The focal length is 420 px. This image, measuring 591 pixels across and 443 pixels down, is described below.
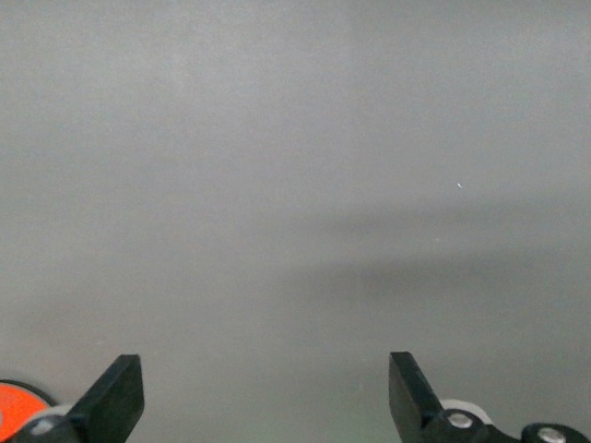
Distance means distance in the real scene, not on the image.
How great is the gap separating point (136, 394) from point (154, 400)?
55.2 centimetres

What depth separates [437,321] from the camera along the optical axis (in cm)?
60.3

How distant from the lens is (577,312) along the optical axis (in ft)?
1.97

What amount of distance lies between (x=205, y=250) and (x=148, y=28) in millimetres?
287

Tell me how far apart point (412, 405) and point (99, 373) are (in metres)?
0.62

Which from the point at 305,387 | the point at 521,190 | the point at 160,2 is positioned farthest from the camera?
the point at 305,387

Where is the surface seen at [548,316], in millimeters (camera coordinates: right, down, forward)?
(363, 137, 603)

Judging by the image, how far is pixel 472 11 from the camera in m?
0.51

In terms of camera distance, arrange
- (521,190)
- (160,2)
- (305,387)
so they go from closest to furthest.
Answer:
(160,2), (521,190), (305,387)

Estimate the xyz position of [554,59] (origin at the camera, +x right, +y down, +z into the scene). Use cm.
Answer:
(32.1, -20.1, 52.0)

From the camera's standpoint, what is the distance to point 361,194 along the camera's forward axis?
55.9cm

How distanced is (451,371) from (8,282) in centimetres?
64.9

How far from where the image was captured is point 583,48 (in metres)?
0.52

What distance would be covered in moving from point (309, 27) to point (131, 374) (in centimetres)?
47.2

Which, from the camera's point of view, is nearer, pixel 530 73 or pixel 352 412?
pixel 530 73

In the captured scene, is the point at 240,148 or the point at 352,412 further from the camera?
the point at 352,412

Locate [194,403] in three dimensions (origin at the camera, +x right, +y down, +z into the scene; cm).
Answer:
(-15.1, 27.4, 63.4)

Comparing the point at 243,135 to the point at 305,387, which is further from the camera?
the point at 305,387

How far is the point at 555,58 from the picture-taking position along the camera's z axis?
520 millimetres

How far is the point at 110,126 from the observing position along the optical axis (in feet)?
1.76

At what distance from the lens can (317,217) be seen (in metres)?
0.57

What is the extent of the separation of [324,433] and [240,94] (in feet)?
1.68

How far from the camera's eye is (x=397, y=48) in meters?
0.52
